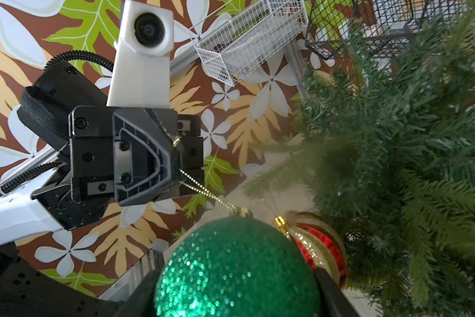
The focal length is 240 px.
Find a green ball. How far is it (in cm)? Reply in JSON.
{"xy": [237, 298], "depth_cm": 6.5}
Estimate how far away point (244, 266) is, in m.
0.069
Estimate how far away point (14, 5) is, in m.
0.505
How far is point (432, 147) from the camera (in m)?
0.219
